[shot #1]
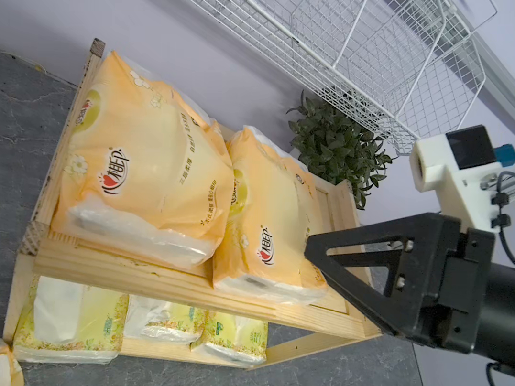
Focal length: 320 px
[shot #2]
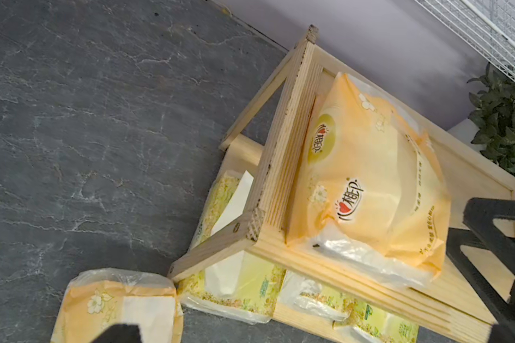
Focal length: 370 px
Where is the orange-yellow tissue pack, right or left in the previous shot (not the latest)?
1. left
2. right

1. left

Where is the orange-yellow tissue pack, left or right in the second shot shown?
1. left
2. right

2. right

